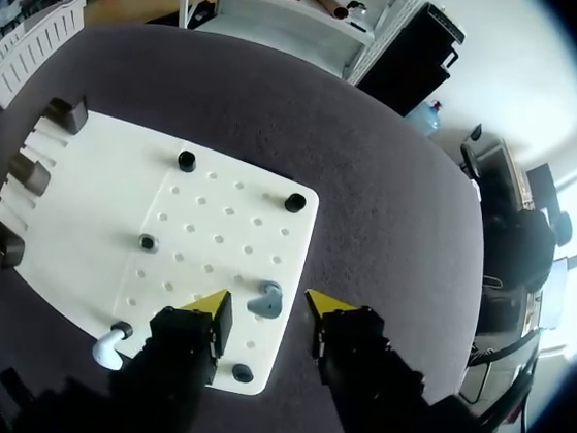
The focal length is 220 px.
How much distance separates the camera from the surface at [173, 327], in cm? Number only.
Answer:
6.7
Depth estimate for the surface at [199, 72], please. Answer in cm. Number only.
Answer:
17.3
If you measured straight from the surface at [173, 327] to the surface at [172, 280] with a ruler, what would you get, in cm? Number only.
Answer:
5.7
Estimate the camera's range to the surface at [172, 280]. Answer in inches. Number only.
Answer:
4.6
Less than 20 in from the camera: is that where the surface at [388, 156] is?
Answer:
Yes.
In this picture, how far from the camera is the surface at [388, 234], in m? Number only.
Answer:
0.194
